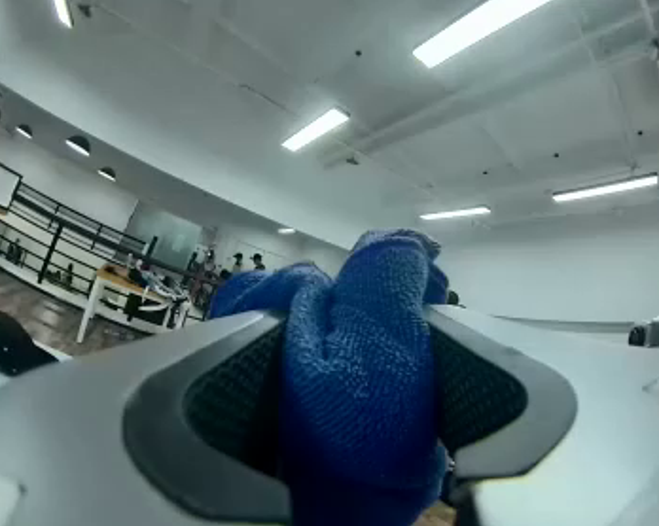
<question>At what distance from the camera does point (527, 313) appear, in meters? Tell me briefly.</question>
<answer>It's about 4.19 metres away.</answer>
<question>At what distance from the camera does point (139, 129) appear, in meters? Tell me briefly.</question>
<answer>It's about 3.28 metres away.</answer>
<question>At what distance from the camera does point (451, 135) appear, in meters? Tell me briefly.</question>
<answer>It's about 3.16 metres away.</answer>
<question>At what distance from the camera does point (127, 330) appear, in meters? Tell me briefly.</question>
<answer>It's about 3.33 metres away.</answer>
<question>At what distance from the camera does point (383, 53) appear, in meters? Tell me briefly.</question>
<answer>It's about 2.31 metres away.</answer>
